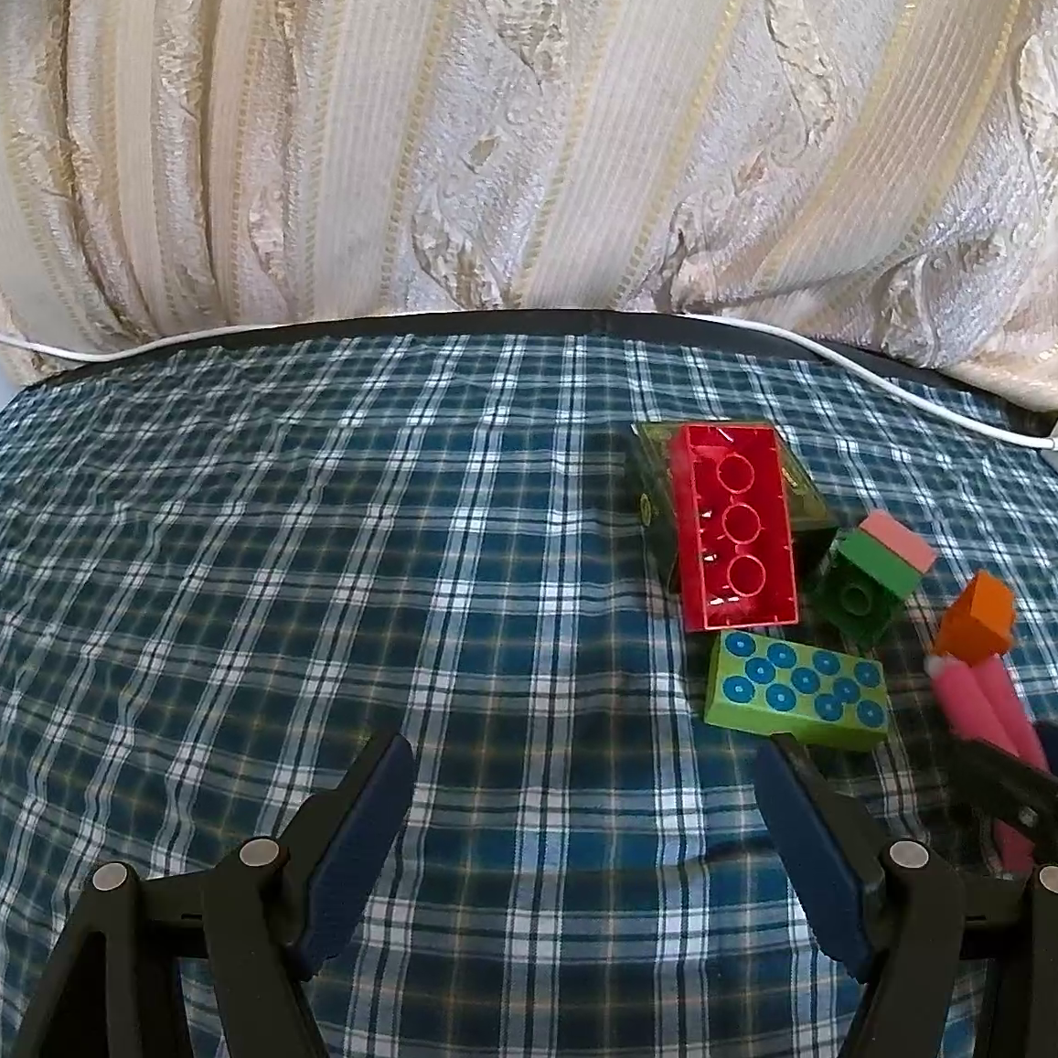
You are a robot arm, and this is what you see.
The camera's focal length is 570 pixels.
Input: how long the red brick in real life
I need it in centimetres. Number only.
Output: 6.4
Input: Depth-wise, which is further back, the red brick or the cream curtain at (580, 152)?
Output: cream curtain
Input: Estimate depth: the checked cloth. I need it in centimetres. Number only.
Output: 18.7
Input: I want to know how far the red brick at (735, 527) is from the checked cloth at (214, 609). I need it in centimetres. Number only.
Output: 19.4
